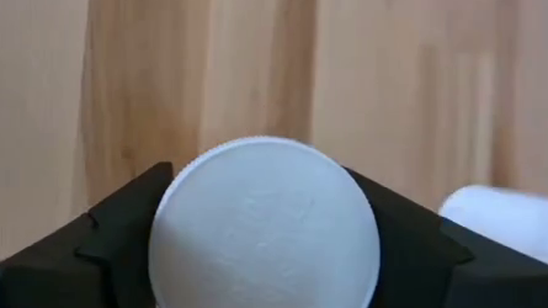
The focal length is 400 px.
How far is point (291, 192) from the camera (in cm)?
7.9
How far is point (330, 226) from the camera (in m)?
0.078
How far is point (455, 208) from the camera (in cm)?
16.4
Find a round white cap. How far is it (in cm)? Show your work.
Position in the image: (264, 253)
Edge pixels: (152, 235), (377, 235)
Span in the image = 377 − 152 = 225 px
Physical span ≈ 4.5 cm
Depth = focal length × physical span / span in the image = 400 × 4.5 / 225 = 8.0 cm
